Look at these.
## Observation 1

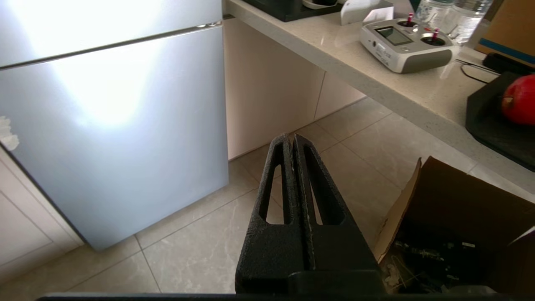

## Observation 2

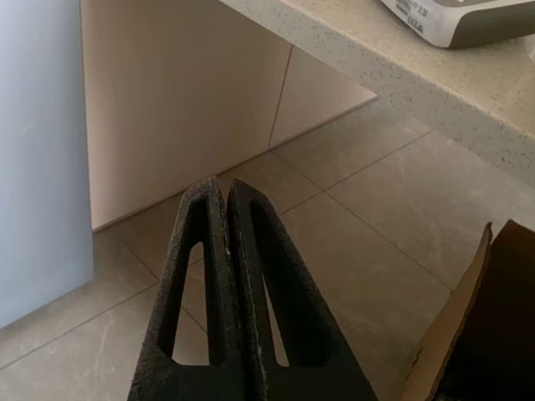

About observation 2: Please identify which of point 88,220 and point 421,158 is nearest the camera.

point 88,220

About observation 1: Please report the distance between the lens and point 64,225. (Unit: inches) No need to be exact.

37

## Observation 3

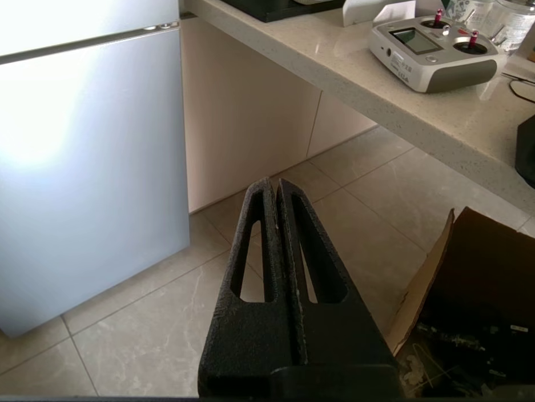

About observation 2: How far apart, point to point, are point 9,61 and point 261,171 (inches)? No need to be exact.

37

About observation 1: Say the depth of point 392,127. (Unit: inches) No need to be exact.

67

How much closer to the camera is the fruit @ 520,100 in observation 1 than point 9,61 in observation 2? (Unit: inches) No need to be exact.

15

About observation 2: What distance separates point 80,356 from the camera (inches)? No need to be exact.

44

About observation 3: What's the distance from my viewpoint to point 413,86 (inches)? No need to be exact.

21

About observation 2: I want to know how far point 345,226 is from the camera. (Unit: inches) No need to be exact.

61

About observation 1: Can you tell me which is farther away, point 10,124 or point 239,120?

point 239,120

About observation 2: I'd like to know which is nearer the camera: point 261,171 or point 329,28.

point 329,28

